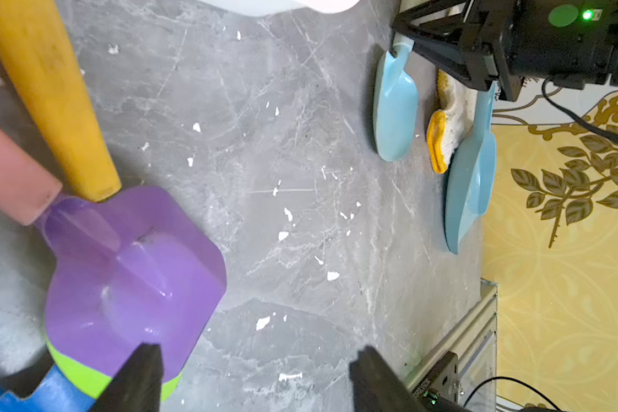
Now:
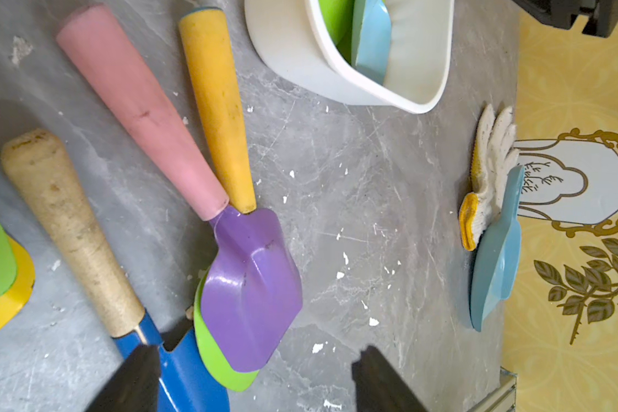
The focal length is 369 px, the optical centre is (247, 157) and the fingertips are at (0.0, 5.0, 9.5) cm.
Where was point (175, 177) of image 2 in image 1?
out of view
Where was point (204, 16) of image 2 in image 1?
out of view
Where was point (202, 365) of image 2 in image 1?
[86, 396]
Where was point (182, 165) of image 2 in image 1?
out of view
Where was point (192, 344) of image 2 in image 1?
[61, 378]
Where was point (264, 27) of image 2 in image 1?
out of view
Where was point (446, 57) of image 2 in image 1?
out of view
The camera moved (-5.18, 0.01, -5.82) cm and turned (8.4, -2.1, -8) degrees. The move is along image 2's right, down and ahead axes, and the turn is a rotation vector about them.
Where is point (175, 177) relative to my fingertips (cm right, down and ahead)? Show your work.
Same point in image 1: out of view, so can't triangulate
Estimated depth: about 16.9 cm
Right of the camera = (x - centre x) * depth / focal length = (175 - 247) * 16.9 / 369 = -3.3 cm
Down from the camera = (y - centre y) * depth / focal length = (177 - 157) * 16.9 / 369 = 0.9 cm
From the fingertips = (right, down, depth) - fingertips = (-3.3, 0.9, 16.9) - (0.0, 5.0, 9.5) = (-3.3, -4.1, 7.4) cm
Is that point where the fingertips would close? no
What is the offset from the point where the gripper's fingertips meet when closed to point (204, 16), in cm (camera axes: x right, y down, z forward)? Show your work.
Same point in image 1: out of view, so can't triangulate
Estimated depth: about 18.4 cm
Right of the camera: about -2.1 cm
Down from the camera: about -6.6 cm
From the fingertips = (right, down, depth) - fingertips = (-2.1, -6.6, 18.4) - (0.0, 5.0, 9.5) = (-2.1, -11.6, 8.9) cm
Is that point where the fingertips would close? no
